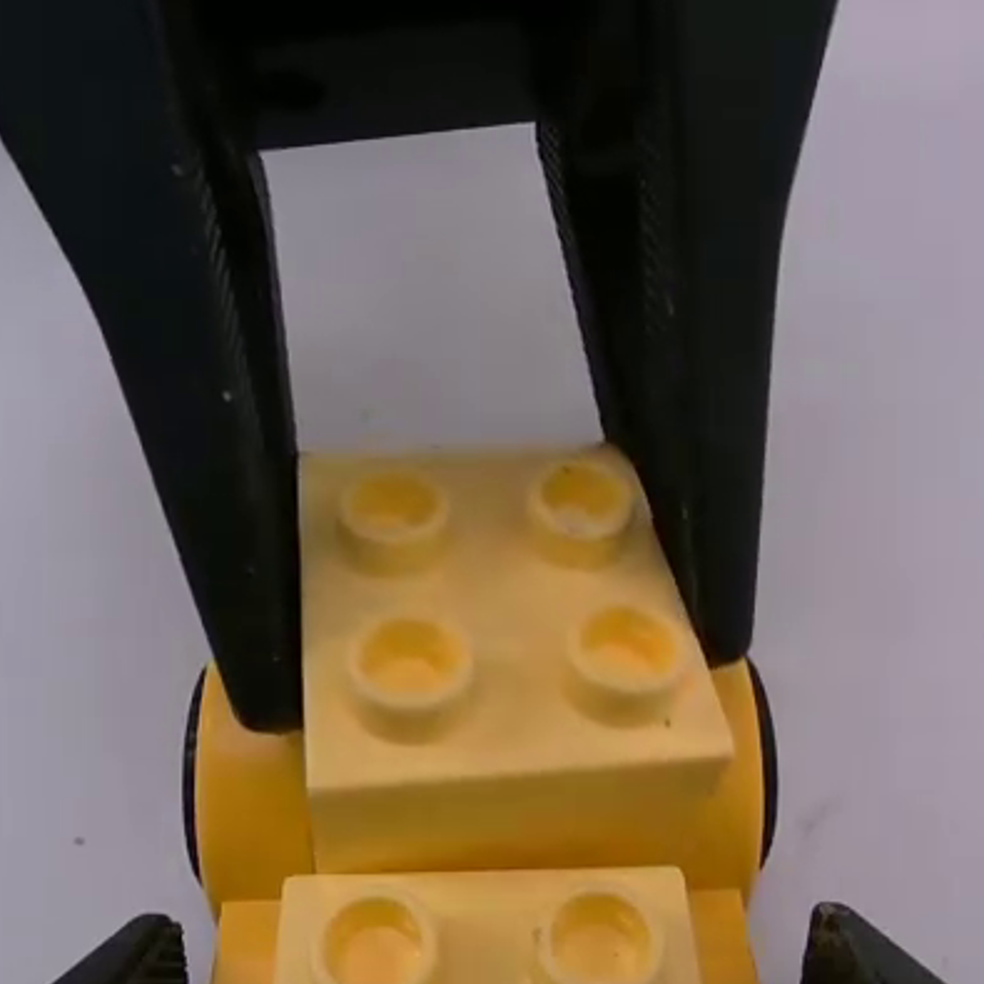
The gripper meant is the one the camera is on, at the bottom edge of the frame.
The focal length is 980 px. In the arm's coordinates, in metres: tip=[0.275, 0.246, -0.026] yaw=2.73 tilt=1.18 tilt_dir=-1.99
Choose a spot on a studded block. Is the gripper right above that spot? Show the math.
Studded block: pixel (496, 726)
Spot straight below the gripper: (490, 967)
Error right in the picture ≈ 0.001 m
Error up in the picture ≈ 0.008 m
Picture right, in the arm's axes = (cos(yaw), sin(yaw)) = (cos(2.73), sin(2.73)) = (-0.916, 0.400)
Picture up, in the arm's axes = (-sin(yaw), cos(yaw)) = (-0.400, -0.916)
Move = error right · picture right + error up · picture up = 0.001 · (-0.916, 0.400) + 0.008 · (-0.400, -0.916) = (-0.004, -0.007) m
Goal = tip + move = (0.275, 0.246) + (-0.004, -0.007) = (0.271, 0.239) m
Length of the move = √((-0.004)² + (-0.007)²) = 0.008 m
Lined up (within 0.02 m)? 0.008 < 0.02, so yes
